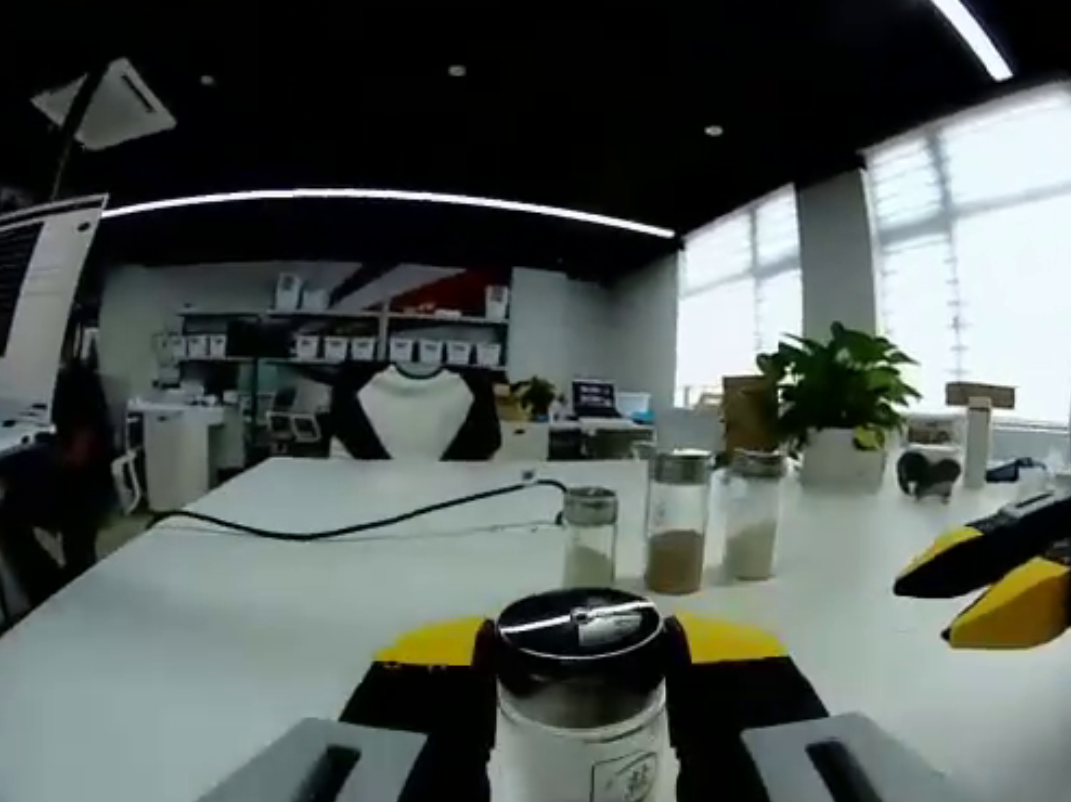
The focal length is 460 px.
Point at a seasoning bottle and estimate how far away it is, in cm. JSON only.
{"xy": [679, 497], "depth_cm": 37.4}
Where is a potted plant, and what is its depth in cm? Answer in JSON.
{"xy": [837, 391], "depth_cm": 87.0}
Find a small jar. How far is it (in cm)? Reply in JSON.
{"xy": [755, 471], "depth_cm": 40.0}
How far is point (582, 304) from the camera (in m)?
5.65
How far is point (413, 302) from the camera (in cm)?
497.9
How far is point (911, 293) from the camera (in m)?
2.10
